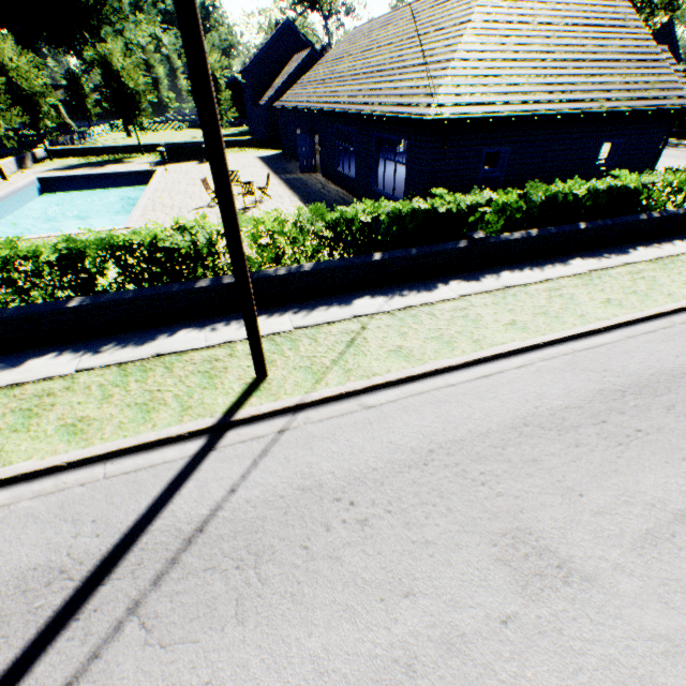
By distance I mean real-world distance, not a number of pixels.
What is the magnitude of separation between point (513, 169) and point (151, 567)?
45.9ft

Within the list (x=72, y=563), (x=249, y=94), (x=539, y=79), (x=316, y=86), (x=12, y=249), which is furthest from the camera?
(x=249, y=94)

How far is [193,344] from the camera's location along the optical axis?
22.2ft

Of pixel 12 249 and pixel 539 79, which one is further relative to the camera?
pixel 539 79

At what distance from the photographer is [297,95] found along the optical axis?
80.5ft

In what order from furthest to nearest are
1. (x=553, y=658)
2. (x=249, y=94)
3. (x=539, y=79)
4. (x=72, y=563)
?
(x=249, y=94), (x=539, y=79), (x=72, y=563), (x=553, y=658)

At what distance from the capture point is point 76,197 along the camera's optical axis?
78.7 feet

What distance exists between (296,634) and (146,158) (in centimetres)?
3632

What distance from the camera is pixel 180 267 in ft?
25.1

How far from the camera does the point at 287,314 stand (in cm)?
765

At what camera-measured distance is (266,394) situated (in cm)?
558

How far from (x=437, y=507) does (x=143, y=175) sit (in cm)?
2914

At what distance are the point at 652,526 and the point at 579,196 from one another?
390 inches

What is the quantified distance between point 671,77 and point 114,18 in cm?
5328

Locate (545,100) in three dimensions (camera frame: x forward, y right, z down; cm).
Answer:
(1088, 641, -770)

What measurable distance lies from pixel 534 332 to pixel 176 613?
7.09 meters

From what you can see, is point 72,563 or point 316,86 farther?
point 316,86

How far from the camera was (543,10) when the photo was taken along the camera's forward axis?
12.3 m

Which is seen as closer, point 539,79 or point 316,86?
point 539,79

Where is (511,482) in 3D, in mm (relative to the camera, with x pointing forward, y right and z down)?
(4359, 2146, 1778)

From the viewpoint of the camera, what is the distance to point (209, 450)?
4.86 metres

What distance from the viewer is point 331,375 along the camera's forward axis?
234 inches

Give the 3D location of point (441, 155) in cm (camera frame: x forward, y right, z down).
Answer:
(1062, 304, -579)
